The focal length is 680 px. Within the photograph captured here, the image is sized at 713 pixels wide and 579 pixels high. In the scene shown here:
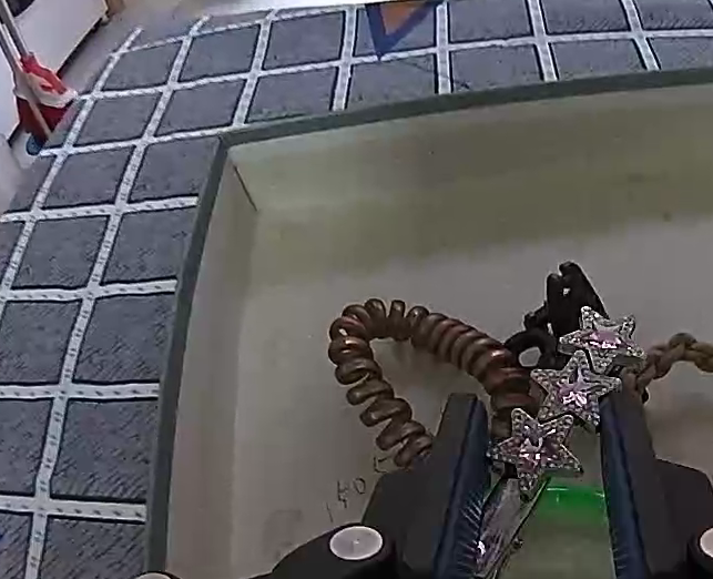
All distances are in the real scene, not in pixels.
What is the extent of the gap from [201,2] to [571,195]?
5.229ft

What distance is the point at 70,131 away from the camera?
299mm

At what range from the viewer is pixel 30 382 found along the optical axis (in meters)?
0.216

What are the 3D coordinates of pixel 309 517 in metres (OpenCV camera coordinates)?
(-0.014, 0.057, 0.166)

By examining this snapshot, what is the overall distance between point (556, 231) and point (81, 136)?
0.715 feet

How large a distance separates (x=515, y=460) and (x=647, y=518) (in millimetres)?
44

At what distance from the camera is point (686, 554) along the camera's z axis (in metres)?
0.072

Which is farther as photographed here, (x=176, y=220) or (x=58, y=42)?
(x=58, y=42)

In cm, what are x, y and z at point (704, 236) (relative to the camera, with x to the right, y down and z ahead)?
(10.5, -1.5, 18.9)

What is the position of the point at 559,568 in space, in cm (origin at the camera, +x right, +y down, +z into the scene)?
(4.3, 6.4, 14.2)

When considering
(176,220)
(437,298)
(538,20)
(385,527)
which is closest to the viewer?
(385,527)

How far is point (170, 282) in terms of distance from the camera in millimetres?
229

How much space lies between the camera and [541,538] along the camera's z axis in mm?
147

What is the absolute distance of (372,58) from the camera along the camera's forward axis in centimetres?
28.8

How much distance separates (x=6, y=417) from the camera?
20.9 centimetres

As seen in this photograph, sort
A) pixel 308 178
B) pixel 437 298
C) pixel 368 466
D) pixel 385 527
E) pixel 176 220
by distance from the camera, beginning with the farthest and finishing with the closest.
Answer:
pixel 176 220 > pixel 308 178 > pixel 437 298 > pixel 368 466 > pixel 385 527

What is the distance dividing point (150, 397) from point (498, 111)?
13.9 centimetres

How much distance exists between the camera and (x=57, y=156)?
0.288m

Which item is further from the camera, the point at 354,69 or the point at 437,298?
the point at 354,69

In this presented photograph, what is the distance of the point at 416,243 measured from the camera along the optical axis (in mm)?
212

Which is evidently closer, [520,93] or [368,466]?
[368,466]

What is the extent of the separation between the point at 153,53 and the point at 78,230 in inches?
4.67

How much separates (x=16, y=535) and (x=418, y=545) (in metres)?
0.159
